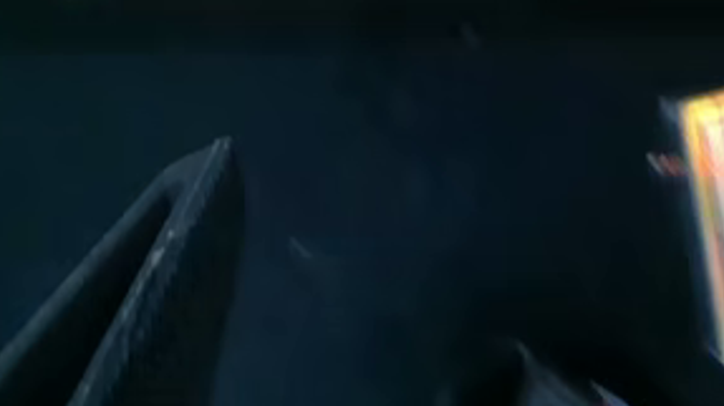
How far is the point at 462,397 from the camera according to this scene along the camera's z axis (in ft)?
0.881

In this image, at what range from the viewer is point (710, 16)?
0.260 metres

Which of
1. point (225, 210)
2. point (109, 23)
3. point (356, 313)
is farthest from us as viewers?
point (356, 313)

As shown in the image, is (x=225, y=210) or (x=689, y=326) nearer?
(x=225, y=210)

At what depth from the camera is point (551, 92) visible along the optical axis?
10.50 inches

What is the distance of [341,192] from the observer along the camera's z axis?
27.5cm

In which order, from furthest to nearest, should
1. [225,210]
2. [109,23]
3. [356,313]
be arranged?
[356,313], [109,23], [225,210]

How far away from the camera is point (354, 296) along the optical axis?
11.13 inches

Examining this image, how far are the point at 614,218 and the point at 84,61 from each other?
180 mm

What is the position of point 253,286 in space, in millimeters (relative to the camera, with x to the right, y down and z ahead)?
(-35, 28, 282)

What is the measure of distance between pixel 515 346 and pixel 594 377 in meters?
0.032

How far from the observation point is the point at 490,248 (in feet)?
0.915

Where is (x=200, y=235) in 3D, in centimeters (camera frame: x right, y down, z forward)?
(-2.0, 0.4, 10.6)

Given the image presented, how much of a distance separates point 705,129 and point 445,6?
0.093 meters

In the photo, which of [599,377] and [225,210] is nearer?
[225,210]

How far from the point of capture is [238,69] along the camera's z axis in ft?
0.872

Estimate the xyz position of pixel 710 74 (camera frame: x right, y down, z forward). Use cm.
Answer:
(11.9, -4.4, 26.5)

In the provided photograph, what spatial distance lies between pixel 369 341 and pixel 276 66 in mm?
99

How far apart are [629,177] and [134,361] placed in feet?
0.725

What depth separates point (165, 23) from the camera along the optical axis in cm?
26.3

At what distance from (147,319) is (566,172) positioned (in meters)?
0.206

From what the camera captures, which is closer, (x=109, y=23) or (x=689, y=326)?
(x=109, y=23)

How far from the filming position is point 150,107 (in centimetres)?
26.8
